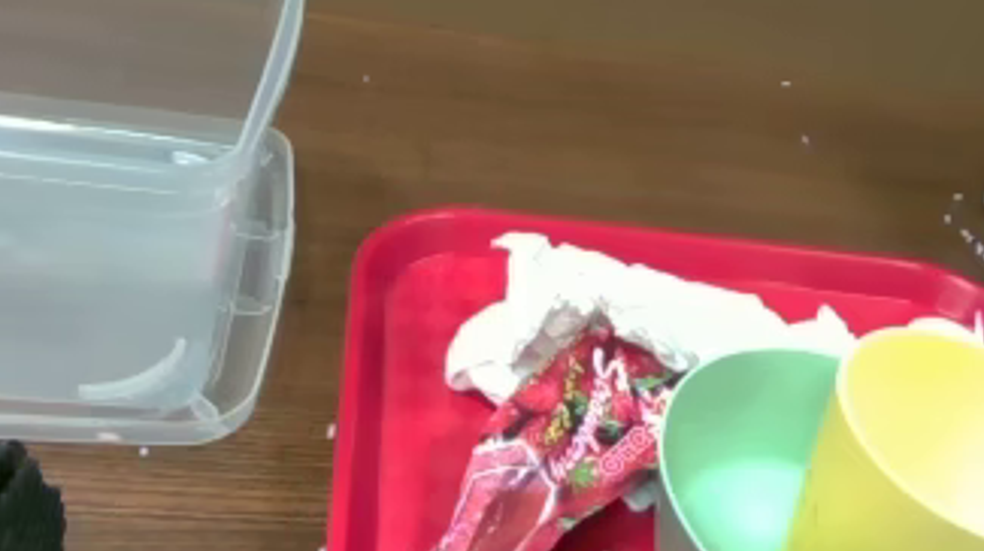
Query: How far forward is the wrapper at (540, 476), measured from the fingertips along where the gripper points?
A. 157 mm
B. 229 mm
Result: A
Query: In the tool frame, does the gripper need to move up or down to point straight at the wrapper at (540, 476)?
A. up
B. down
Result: B
